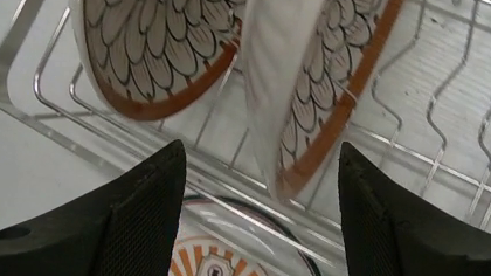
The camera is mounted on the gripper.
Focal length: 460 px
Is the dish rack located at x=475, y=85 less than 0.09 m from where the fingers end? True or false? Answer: False.
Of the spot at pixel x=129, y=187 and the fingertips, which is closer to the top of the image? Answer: The fingertips.
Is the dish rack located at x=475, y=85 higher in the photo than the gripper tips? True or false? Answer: True.
